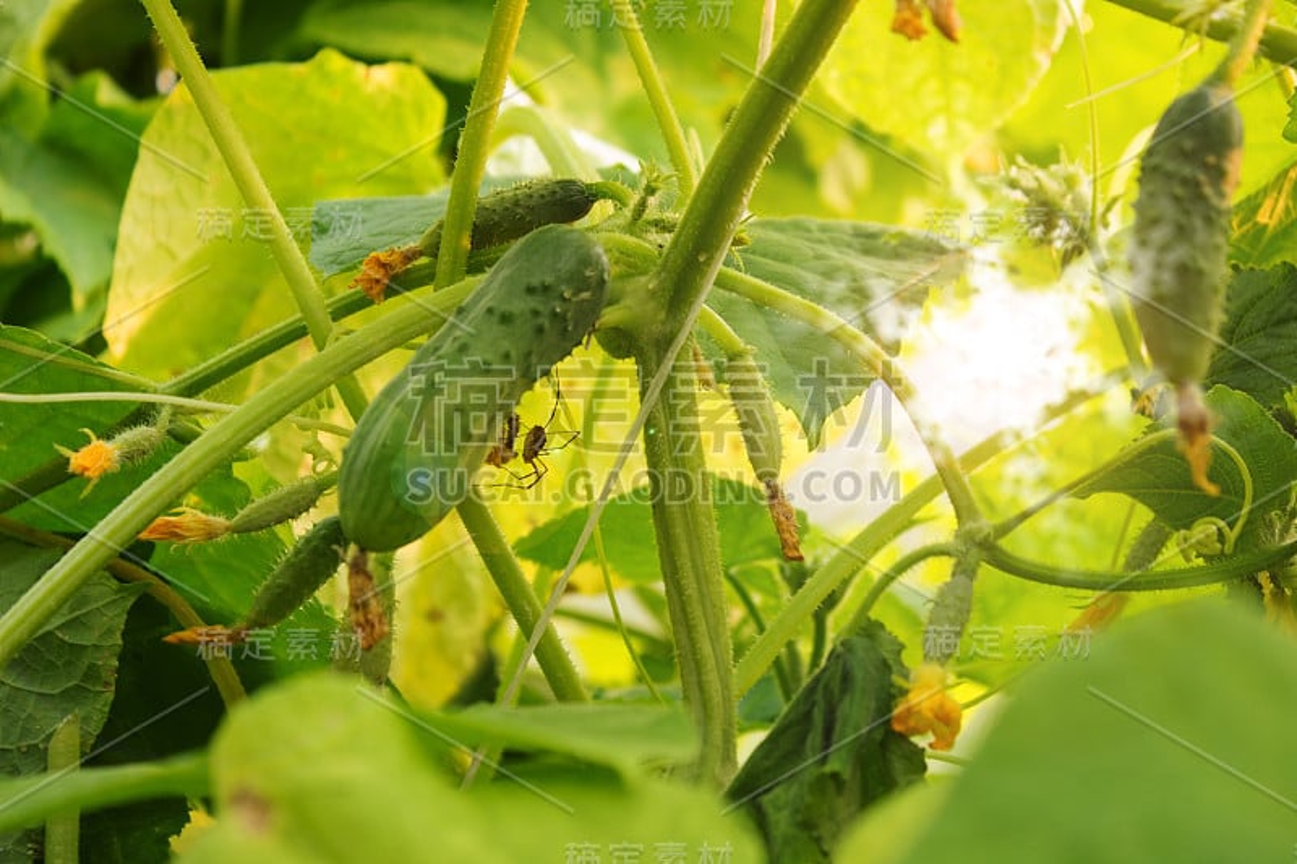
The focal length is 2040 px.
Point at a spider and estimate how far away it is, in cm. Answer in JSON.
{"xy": [529, 446], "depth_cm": 54.5}
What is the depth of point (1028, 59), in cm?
64.0
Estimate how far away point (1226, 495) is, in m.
0.536
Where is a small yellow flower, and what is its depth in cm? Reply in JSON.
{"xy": [187, 527], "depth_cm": 50.3}
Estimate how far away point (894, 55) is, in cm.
65.4
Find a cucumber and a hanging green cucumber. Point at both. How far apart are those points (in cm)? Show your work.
Cucumber: at (467, 388), depth ≈ 46.0 cm
Hanging green cucumber: at (1185, 250), depth ≈ 39.7 cm
Difference across the image ≈ 14.8 cm
Depth difference = 46.0 − 39.7 = 6.3 cm
Total distance = √(difference across the image² + depth difference²) = √(14.8² + 6.3²) = 16.1 cm
